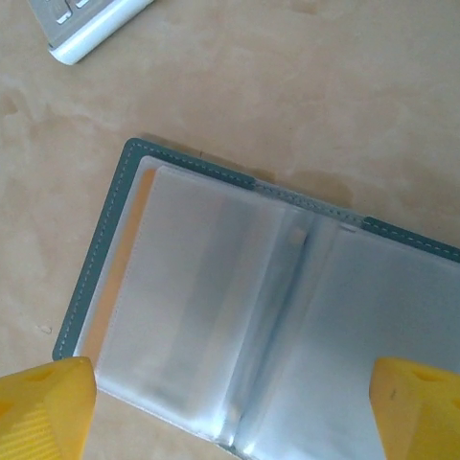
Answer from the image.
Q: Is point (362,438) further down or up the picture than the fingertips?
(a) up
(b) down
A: b
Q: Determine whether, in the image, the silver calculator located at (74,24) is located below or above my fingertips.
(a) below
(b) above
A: b
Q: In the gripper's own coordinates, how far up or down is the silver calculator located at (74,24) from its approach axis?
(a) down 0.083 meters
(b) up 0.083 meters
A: b
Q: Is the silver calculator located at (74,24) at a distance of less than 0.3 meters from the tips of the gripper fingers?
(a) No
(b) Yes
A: b
